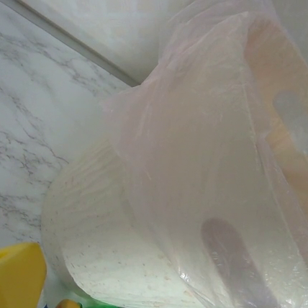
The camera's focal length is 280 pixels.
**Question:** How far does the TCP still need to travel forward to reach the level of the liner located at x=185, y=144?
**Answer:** 8.3 cm

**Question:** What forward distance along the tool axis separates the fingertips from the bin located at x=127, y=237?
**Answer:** 9.6 cm

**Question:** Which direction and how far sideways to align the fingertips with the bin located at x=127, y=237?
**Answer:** left 4.1 cm

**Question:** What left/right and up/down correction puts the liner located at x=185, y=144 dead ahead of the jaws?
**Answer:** right 0.2 cm, up 0.5 cm

